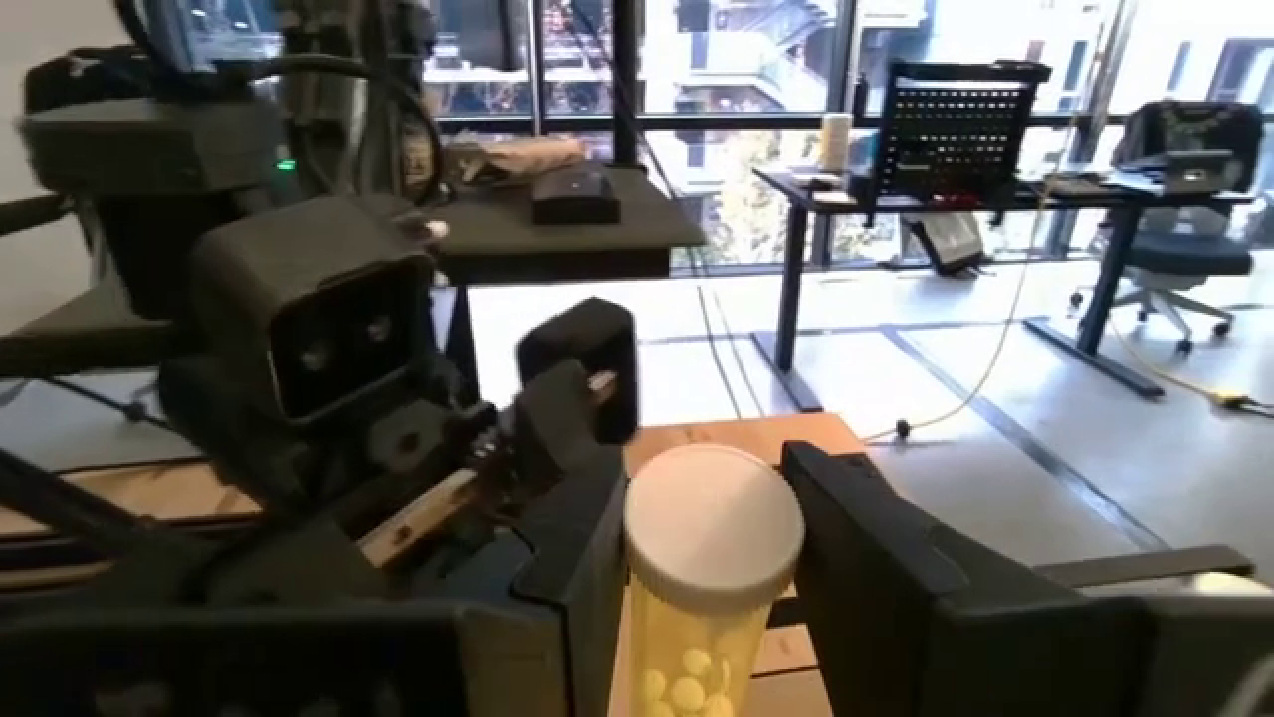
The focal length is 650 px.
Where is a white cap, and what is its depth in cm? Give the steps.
Position in the image: (713, 524)
Opposite edges: (714, 445), (714, 612)
Size in pixels = 612 - 445 = 167 px
True size: about 2.5 cm
Depth = focal length * true size / size in pixels = 650 * 2.5 / 167 = 9.7 cm
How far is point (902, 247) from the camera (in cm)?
368.4
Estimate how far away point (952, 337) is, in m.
2.96
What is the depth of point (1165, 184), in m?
2.28
